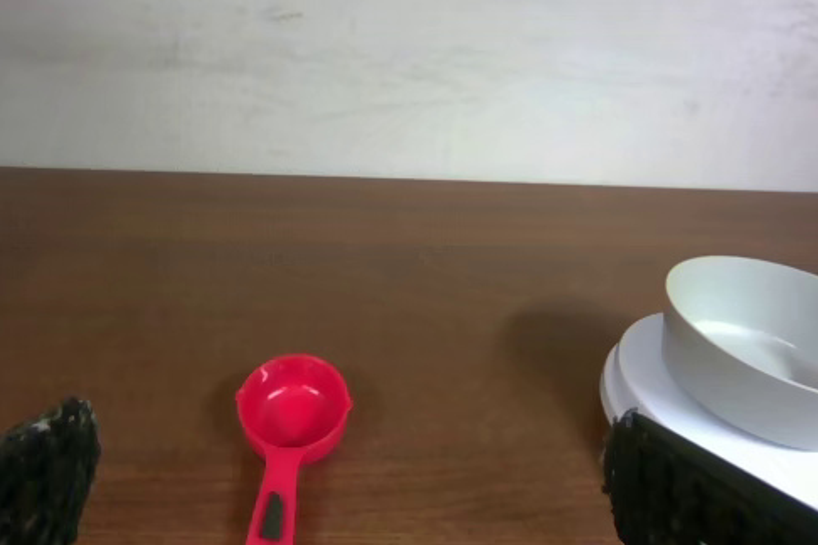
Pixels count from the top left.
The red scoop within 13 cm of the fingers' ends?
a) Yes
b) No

b) No

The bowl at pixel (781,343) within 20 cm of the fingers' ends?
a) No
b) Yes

a) No

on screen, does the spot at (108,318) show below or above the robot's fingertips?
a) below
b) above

b) above

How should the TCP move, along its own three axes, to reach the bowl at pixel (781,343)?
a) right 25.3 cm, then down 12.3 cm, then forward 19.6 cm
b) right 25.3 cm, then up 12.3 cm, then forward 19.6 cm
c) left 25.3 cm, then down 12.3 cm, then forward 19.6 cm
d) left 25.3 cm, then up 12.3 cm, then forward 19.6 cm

a) right 25.3 cm, then down 12.3 cm, then forward 19.6 cm

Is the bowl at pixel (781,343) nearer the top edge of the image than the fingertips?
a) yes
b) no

a) yes

